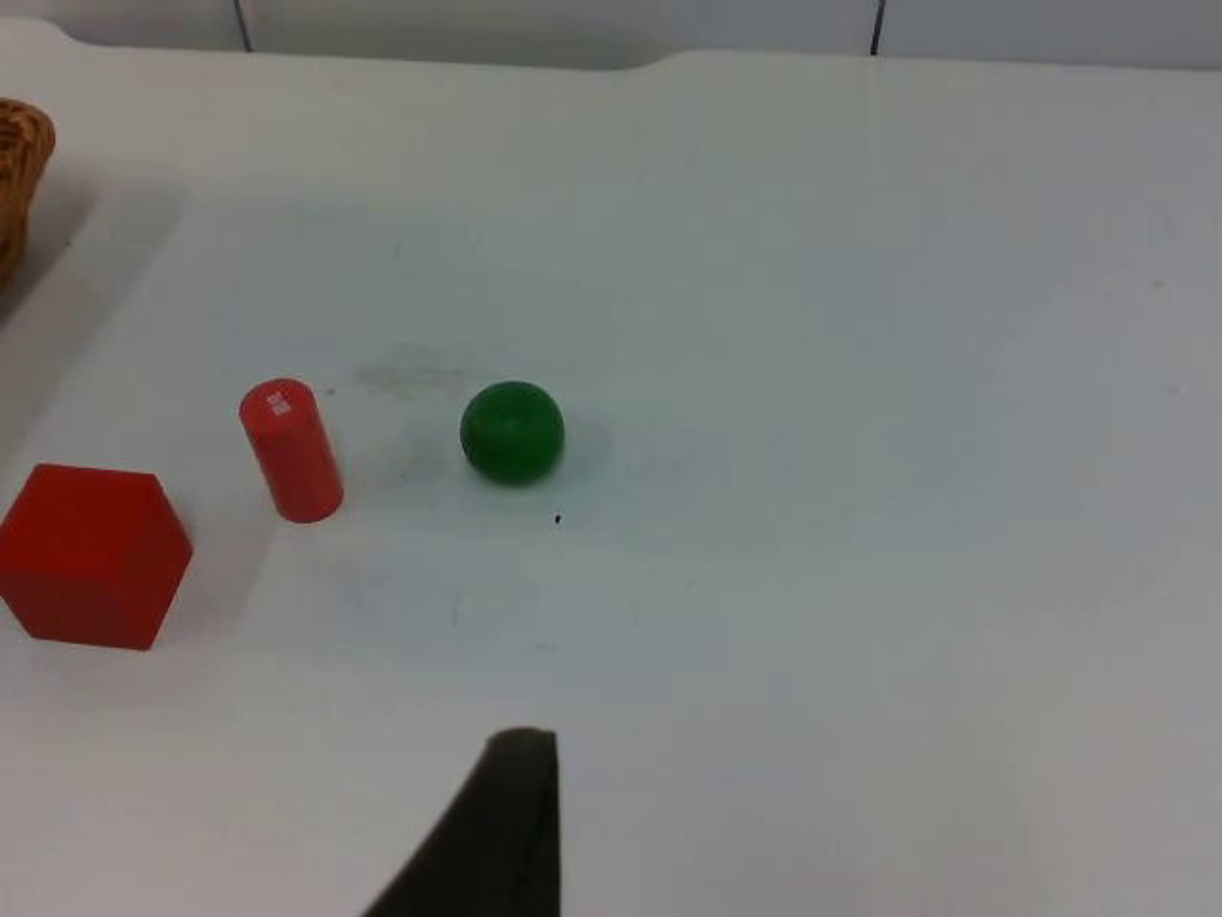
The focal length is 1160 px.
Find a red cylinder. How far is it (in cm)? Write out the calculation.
Pixel: (277, 411)
Edges: (259, 462), (326, 439)
Size in pixels = √((326 − 259)² + (462 − 439)²) = 71 px
Physical size ≈ 2.7 cm
Depth = focal length × physical size / size in pixels = 1160 × 2.7 / 71 = 44.1 cm
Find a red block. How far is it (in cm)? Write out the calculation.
Pixel: (96, 549)
Edges: (86, 641), (103, 470)
Size in pixels = √((103 − 86)² + (641 − 470)²) = 172 px
Physical size ≈ 6.6 cm
Depth = focal length × physical size / size in pixels = 1160 × 6.6 / 172 = 44.5 cm
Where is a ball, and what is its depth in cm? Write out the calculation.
Pixel: (510, 434)
Edges: (461, 432), (564, 432)
Size in pixels = 564 − 461 = 103 px
Physical size ≈ 4.4 cm
Depth = focal length × physical size / size in pixels = 1160 × 4.4 / 103 = 49.6 cm
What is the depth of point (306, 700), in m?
0.440
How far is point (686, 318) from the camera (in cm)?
57.8
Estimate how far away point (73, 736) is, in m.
0.431
